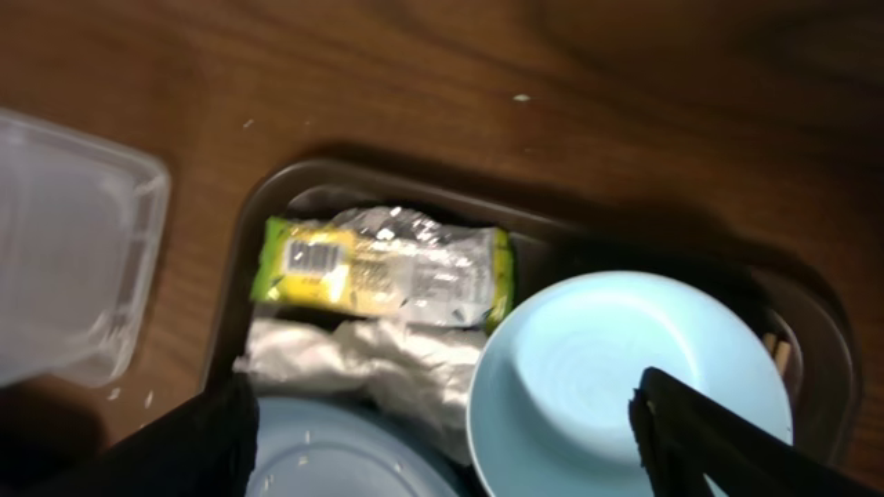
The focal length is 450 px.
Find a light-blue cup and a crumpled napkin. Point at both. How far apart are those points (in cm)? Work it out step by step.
Light-blue cup: at (622, 380), depth ≈ 21.7 cm
Crumpled napkin: at (366, 362), depth ≈ 21.6 cm
Gap in the image plane ≈ 12.4 cm
Depth gap = 21.7 - 21.6 = 0.1 cm
Total distance = sqrt(gap in the image plane^2 + depth gap^2) = sqrt(12.4^2 + 0.1^2) = 12.4 cm
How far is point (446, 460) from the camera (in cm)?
22.4
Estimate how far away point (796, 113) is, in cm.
20.5
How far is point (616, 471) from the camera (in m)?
0.213
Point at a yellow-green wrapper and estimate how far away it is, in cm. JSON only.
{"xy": [380, 267], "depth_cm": 21.8}
